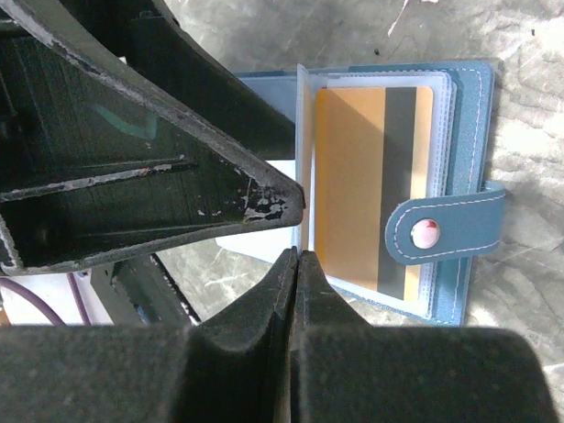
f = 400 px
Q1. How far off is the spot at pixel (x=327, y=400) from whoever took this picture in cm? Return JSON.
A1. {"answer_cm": 3}

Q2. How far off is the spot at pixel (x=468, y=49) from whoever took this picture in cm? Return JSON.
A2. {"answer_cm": 14}

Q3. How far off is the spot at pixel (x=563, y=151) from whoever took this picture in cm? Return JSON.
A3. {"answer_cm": 12}

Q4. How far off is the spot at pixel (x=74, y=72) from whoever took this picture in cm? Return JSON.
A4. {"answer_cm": 11}

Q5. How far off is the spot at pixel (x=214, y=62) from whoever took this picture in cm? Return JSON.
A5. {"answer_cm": 18}

